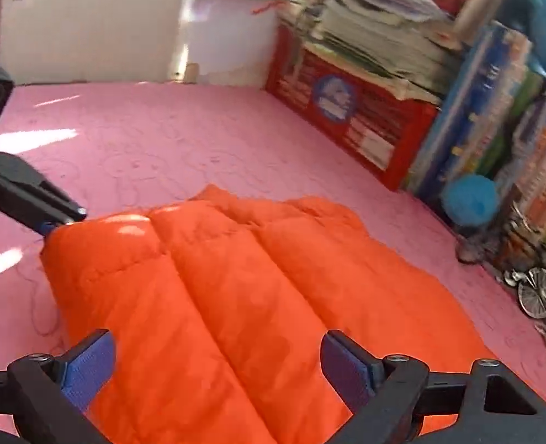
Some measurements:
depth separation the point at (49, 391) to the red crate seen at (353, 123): 58.5cm
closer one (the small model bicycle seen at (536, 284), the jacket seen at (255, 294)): the jacket
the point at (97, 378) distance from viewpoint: 10.4cm
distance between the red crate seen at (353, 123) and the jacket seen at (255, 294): 49.1cm
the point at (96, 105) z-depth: 54.3cm
